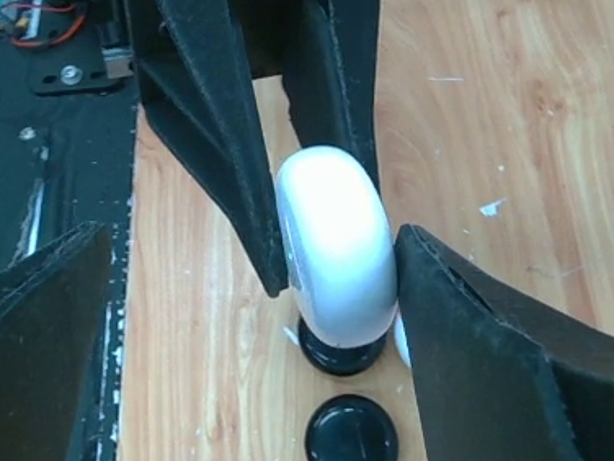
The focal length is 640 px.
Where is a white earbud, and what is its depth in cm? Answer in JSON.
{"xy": [338, 244], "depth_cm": 14.0}
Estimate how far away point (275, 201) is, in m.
0.165
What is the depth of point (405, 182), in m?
0.399
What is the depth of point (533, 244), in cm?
37.3
